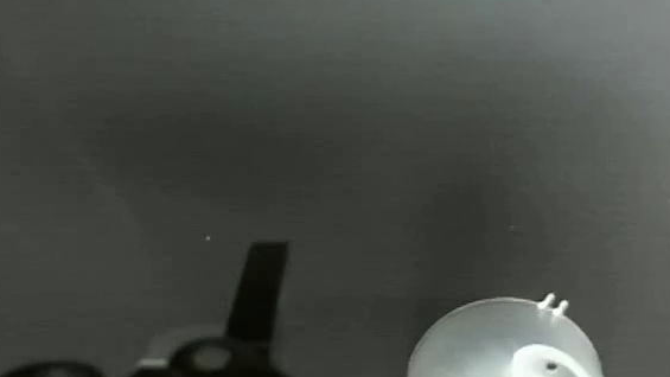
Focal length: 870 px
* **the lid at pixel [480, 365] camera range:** 229 millimetres
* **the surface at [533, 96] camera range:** 244 millimetres
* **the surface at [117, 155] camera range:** 265 millimetres
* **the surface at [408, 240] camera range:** 261 millimetres
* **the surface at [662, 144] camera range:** 243 millimetres
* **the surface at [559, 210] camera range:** 252 millimetres
